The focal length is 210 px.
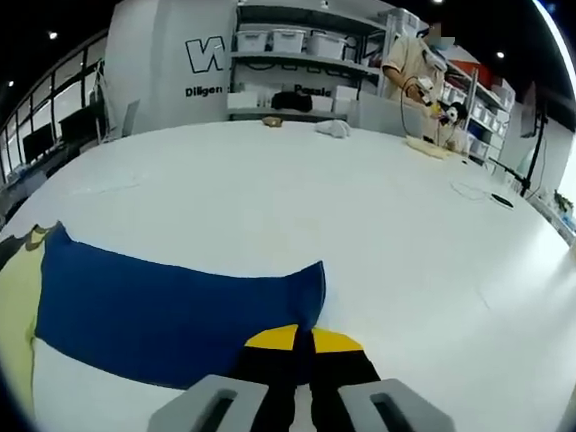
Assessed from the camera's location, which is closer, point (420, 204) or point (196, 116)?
point (420, 204)

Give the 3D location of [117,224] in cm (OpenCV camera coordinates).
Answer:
(-24.1, 0.6, 22.6)

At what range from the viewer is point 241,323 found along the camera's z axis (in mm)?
128

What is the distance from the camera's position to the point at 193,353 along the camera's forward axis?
4.10 inches

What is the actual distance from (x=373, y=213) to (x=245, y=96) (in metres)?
1.816

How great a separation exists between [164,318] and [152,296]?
2.6 cm

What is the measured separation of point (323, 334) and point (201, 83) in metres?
2.663

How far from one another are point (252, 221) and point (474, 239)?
0.351 metres

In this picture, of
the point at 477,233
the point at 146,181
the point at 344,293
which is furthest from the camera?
the point at 146,181

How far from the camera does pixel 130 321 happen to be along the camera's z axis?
0.112m

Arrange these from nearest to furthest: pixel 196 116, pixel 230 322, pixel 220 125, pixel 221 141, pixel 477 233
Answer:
pixel 230 322
pixel 477 233
pixel 221 141
pixel 220 125
pixel 196 116

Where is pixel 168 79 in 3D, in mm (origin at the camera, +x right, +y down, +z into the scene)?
(-1413, -1635, 1807)

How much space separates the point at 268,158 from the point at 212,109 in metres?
2.237

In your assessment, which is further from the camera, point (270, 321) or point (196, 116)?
point (196, 116)

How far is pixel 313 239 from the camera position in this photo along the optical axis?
0.746ft

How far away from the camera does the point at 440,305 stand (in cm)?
15.3

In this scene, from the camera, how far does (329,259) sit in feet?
0.665

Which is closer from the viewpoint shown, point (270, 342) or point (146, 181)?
point (270, 342)

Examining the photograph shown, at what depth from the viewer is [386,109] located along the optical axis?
37.15 inches

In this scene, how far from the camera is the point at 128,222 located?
0.758 ft

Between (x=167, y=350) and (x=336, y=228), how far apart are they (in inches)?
8.38

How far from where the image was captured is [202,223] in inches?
9.44

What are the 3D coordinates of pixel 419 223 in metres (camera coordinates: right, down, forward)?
(0.195, 0.008, 0.271)
